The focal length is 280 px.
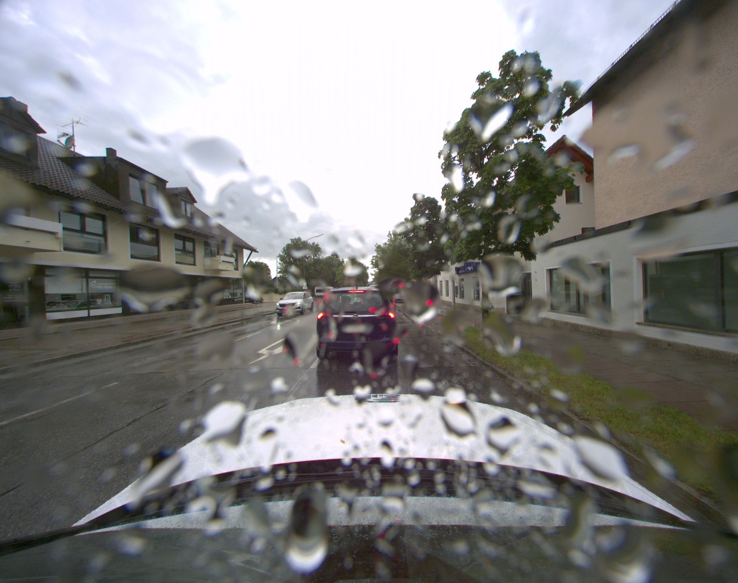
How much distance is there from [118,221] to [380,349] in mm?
18555

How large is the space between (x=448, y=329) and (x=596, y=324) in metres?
4.24

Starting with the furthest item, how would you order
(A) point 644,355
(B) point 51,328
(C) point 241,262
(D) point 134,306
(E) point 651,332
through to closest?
(C) point 241,262, (D) point 134,306, (B) point 51,328, (E) point 651,332, (A) point 644,355

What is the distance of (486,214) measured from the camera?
624 cm

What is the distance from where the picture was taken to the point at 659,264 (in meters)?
9.21

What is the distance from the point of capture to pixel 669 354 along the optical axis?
5631mm

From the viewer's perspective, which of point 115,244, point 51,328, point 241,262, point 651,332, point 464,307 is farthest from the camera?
point 241,262

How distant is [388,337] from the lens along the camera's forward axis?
557 centimetres

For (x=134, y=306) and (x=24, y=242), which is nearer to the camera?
(x=24, y=242)

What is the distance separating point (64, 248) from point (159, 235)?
23.3ft

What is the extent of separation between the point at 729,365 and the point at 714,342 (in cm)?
52

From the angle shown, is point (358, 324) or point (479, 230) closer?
point (358, 324)

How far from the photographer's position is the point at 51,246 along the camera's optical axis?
11.4 m

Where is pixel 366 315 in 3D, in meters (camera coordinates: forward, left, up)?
(5.55, 0.16, -0.50)

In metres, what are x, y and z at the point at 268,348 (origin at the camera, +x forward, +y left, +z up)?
(7.52, 2.89, -1.57)

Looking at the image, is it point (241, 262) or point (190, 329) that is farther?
point (241, 262)

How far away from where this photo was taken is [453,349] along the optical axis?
7255 millimetres

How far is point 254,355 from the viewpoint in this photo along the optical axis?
6.69 m

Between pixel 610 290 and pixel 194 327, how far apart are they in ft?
51.8

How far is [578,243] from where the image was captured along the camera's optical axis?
868 cm

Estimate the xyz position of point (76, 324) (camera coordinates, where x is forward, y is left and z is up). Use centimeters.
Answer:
(1276, 1374, -158)

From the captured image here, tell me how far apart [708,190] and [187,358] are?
48.9ft

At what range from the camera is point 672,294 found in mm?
8770
